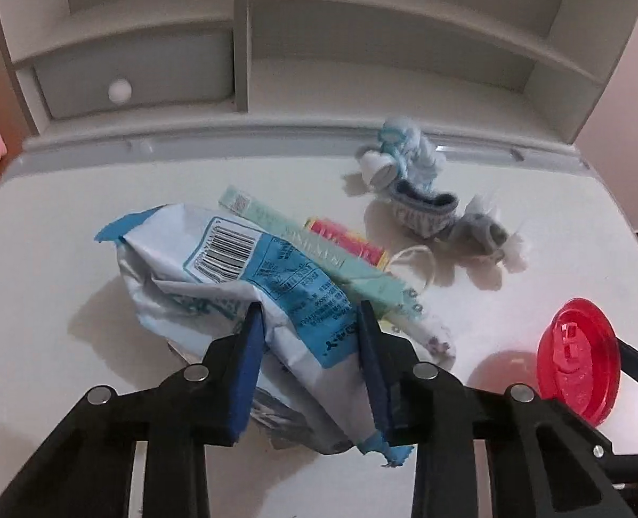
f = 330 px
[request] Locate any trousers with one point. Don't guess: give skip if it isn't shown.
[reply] skip
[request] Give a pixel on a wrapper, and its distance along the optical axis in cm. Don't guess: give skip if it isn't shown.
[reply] (247,294), 12 centimeters
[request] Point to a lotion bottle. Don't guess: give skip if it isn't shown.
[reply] skip
